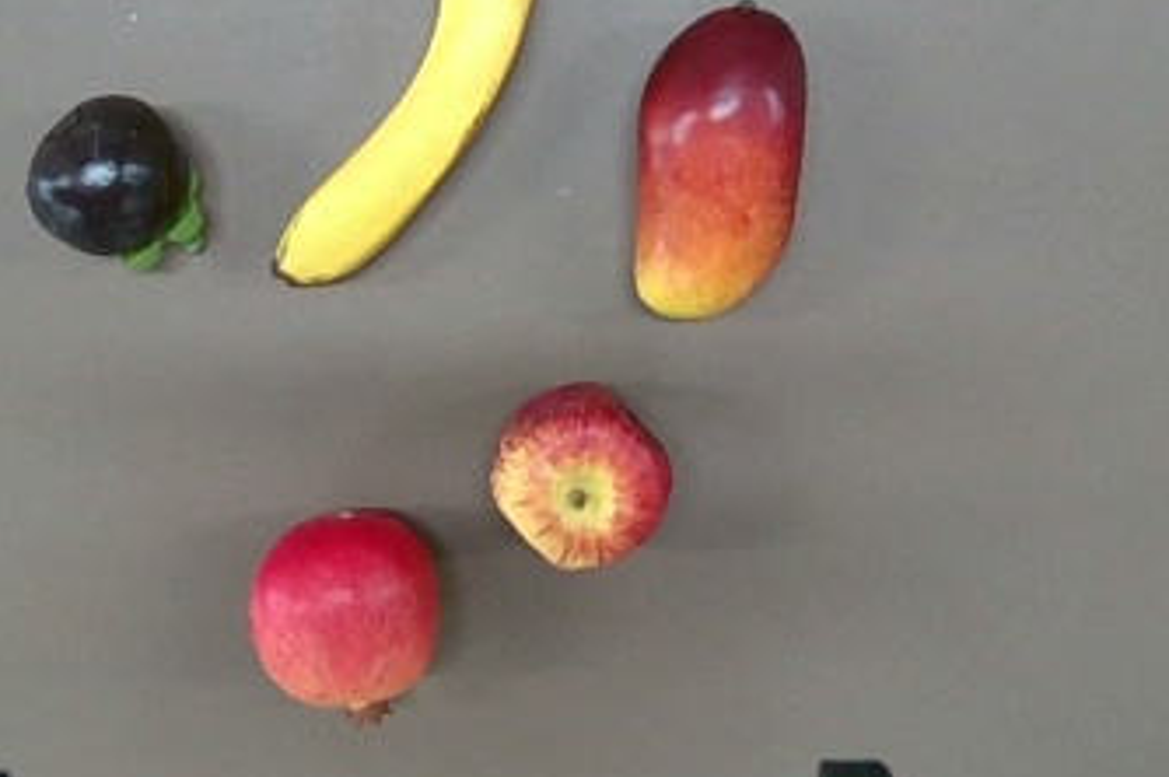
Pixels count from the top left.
Is the apple under 0.1 meters across?
Answer: Yes.
The banana remains still. In the picture, must the fruits travel down or up to get to it?
Answer: up
Which side of the image would the apple move toward on its way to the fruits, the left or the right?
Answer: left
